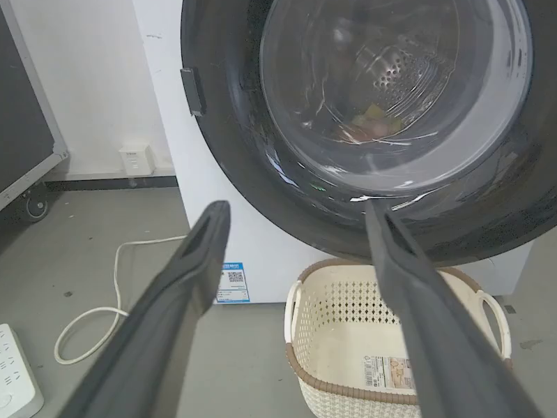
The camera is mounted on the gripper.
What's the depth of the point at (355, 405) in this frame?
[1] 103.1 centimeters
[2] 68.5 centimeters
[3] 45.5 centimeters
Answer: 3
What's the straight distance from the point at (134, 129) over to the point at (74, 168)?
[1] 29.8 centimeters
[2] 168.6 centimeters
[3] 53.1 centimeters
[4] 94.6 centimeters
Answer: 1
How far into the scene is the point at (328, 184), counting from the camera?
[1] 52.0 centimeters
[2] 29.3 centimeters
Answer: 1
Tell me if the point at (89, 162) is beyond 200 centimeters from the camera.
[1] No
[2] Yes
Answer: 1
